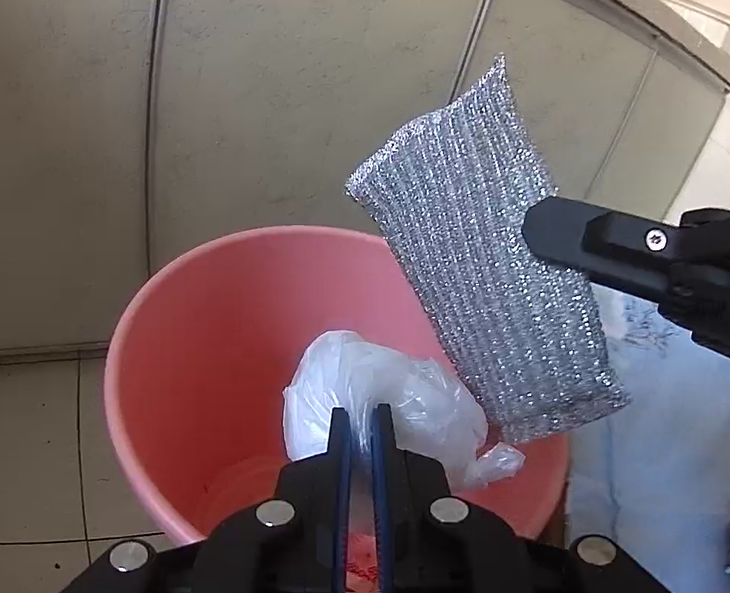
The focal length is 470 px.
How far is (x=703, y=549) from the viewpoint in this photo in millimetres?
185

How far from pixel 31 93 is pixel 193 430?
41.8 cm

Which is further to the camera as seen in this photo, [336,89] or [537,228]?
[336,89]

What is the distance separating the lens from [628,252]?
10.6 cm

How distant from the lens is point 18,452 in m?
0.528

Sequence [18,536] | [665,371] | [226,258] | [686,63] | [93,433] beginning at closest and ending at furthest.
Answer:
1. [226,258]
2. [665,371]
3. [18,536]
4. [93,433]
5. [686,63]

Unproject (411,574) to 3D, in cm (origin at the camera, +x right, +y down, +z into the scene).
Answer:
(0.7, 4.4, 6.6)

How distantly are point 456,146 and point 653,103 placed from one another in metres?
0.861

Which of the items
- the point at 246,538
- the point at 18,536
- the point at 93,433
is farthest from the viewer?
the point at 93,433

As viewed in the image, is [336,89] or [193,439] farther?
[336,89]

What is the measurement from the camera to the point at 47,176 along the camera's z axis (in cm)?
46.3

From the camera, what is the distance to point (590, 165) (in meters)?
0.801

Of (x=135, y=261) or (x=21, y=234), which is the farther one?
(x=135, y=261)

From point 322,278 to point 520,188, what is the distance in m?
0.185

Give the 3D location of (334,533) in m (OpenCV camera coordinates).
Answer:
(-0.005, 0.041, 0.075)

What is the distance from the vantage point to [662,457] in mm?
231

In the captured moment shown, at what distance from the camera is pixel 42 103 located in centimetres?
40.4

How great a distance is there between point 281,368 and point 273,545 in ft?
0.899

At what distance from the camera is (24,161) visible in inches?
17.15

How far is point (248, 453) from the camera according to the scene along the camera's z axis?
0.390 meters

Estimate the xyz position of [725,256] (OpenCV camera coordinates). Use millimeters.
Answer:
(78, -9, 80)

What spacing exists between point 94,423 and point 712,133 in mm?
1408

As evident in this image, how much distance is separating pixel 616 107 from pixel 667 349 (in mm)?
598
